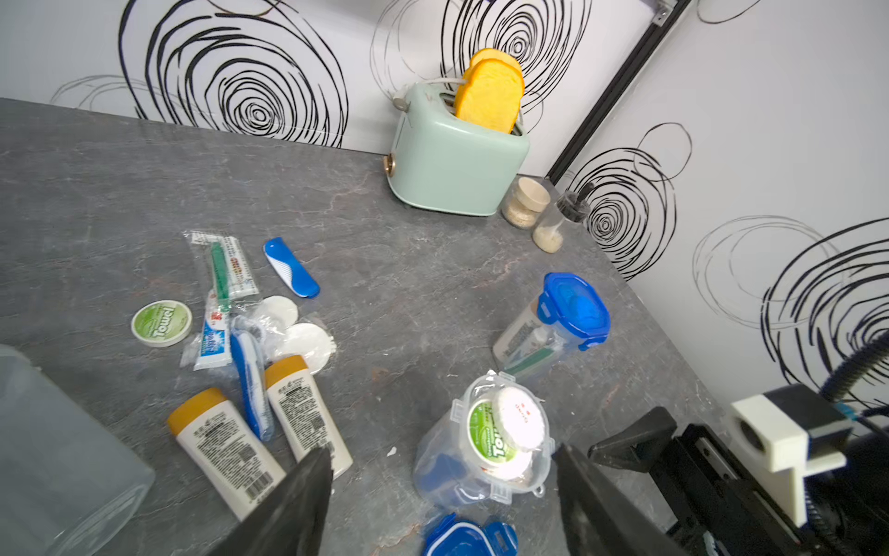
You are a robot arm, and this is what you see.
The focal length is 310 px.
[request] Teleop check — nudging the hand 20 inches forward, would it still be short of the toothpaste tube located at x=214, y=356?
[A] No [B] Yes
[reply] [A]
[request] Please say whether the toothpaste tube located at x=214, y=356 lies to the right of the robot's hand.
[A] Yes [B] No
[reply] [B]
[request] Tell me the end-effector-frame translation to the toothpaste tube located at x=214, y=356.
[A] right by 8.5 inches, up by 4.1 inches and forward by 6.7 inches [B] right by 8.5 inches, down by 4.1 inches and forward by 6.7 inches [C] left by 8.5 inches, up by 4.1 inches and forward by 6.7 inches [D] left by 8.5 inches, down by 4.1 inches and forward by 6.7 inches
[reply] [D]
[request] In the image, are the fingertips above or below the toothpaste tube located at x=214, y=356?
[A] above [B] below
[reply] [B]
